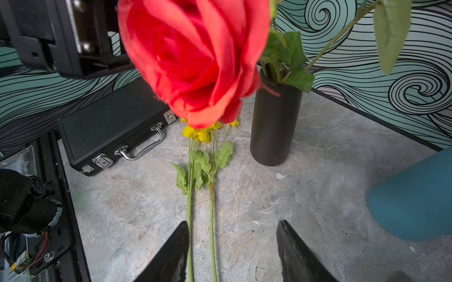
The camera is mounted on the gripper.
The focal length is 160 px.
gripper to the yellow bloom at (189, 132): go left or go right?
left
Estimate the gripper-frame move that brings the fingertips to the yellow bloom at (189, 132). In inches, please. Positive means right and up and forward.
-4.5, -3.5, 13.1
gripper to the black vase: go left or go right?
right
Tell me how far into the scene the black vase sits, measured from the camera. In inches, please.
10.9
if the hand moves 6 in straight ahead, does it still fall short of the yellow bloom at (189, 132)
Yep
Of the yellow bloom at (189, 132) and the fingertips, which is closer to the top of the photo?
The yellow bloom at (189, 132)
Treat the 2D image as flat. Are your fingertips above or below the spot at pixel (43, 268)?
Above
